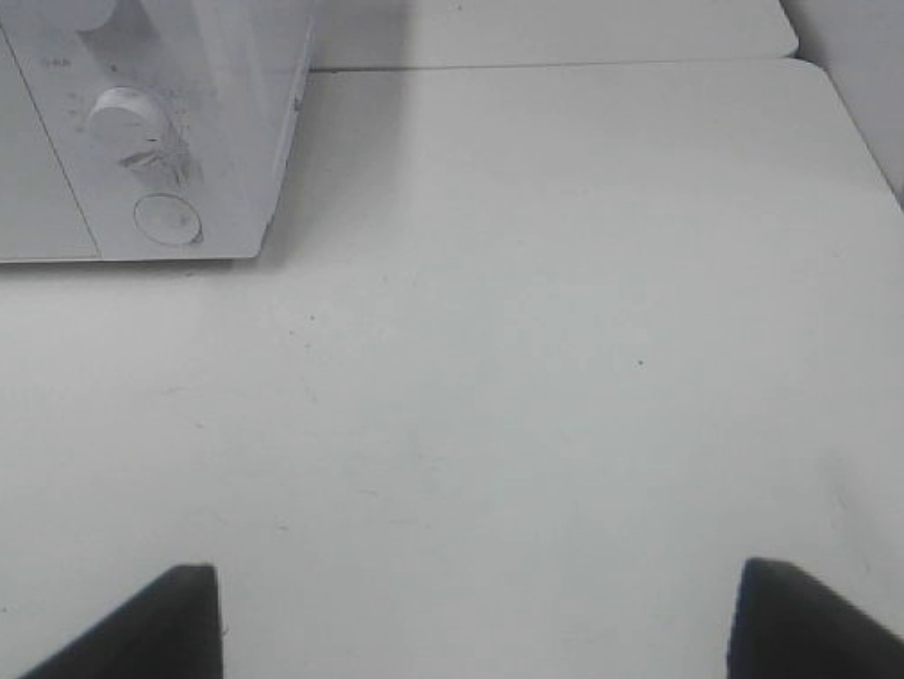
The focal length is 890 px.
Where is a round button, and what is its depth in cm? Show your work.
Pixel: (167, 218)
Edge pixels: (134, 219), (199, 219)
Size in pixels = 199 - 134 = 65 px
Actual size: about 3.6 cm
Depth = focal length * actual size / size in pixels = 890 * 3.6 / 65 = 49.3 cm
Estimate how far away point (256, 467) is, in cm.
44.1
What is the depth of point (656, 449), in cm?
44.2
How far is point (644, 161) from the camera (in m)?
0.612
